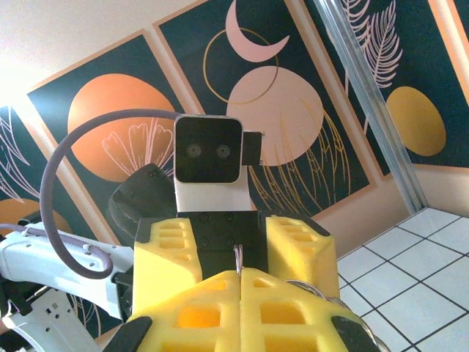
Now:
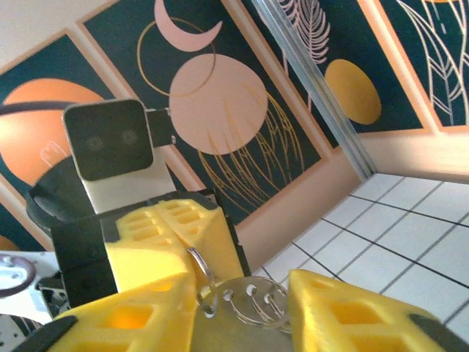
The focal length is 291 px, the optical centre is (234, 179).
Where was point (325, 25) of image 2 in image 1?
[396, 50]
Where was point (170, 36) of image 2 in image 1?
[237, 45]
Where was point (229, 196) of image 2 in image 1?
[270, 208]
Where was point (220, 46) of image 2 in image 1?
[284, 60]
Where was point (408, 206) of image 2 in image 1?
[463, 249]
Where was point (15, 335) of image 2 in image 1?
[68, 310]
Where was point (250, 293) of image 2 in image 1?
moved
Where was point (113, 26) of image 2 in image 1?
[186, 31]
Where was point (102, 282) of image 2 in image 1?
hidden
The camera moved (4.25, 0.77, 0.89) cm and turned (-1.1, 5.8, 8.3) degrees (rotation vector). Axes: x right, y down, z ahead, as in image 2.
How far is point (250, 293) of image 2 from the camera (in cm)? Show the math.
Match in image 1: it moved, so can't triangulate
Depth by eye ≈ 9.7 cm
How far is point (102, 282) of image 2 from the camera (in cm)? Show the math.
Match in image 1: hidden, so can't triangulate
Depth by eye ≈ 15.4 cm
